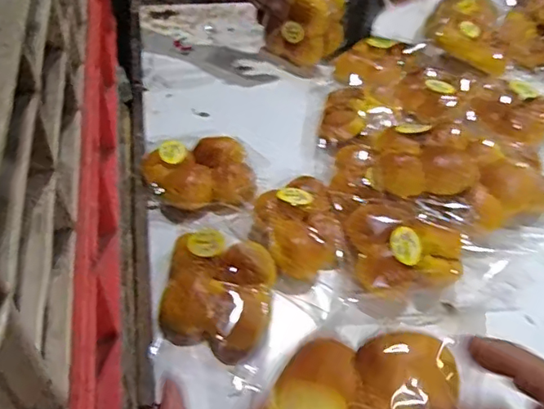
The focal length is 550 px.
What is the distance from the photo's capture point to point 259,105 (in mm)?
797

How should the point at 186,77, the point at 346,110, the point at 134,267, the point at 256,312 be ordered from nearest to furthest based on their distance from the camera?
the point at 256,312, the point at 134,267, the point at 346,110, the point at 186,77

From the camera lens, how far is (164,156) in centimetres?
65.3

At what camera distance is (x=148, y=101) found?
797 millimetres

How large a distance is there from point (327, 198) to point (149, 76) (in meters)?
0.370

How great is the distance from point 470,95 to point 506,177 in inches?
7.53

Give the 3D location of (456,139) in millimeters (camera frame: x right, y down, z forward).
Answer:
(218, -77, 651)

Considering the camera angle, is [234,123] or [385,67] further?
[385,67]

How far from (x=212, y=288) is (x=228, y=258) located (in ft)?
0.149

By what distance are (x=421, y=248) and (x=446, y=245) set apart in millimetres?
31

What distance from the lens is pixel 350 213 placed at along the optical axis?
0.614 meters

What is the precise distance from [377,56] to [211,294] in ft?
1.645

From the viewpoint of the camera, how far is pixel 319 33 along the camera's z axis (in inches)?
32.61

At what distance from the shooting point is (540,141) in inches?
29.41

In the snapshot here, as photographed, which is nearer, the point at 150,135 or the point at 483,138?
the point at 483,138

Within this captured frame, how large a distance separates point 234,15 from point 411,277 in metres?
0.628

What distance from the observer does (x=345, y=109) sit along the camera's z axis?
0.728 meters

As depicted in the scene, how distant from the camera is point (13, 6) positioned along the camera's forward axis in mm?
208

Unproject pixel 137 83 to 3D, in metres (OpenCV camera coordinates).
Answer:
(-0.201, -0.180, 0.823)

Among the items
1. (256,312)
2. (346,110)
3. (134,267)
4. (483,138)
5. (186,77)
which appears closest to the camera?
(256,312)

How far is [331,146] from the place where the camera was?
700 millimetres

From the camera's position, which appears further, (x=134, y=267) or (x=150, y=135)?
(x=150, y=135)

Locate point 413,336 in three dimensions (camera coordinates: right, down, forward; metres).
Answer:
(0.075, 0.070, 0.290)
